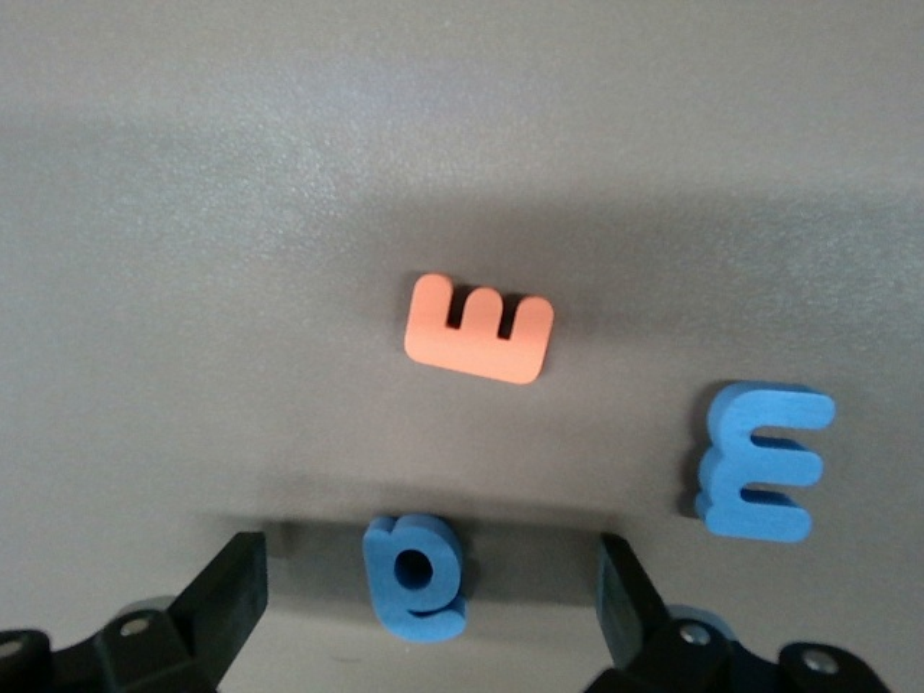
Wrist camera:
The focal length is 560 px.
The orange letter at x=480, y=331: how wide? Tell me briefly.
Maybe 0.8 in.
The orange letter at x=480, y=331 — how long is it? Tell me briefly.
1.3 in or so.
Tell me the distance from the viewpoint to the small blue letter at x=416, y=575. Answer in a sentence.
The small blue letter at x=416, y=575 sits about 5.7 in away.
